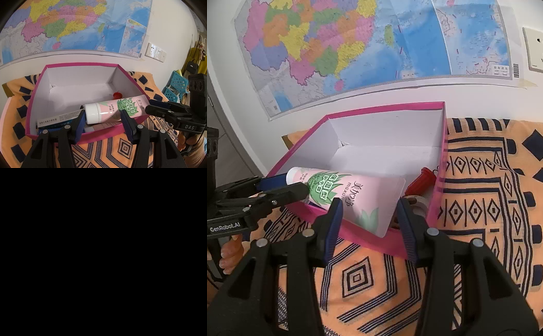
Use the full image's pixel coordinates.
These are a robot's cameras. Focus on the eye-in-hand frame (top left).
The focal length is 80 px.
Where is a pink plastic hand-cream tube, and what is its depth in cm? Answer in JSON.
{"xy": [114, 111], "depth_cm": 12.2}
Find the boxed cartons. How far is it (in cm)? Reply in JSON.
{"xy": [57, 120], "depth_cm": 13.9}
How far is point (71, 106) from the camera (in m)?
0.250
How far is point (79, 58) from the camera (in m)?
0.300
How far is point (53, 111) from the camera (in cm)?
21.5
